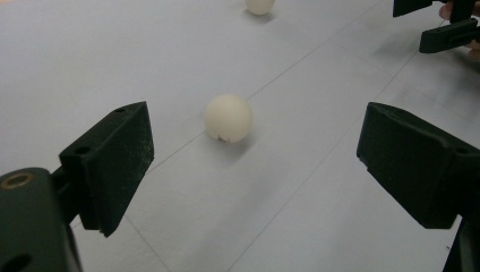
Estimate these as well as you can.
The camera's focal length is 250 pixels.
(1) is the white ball near <229, 113> over 2 centimetres wide
Solution: yes
(2) In this picture, how far from the camera is the white ball near <229, 113>?
Solution: 18.5 centimetres
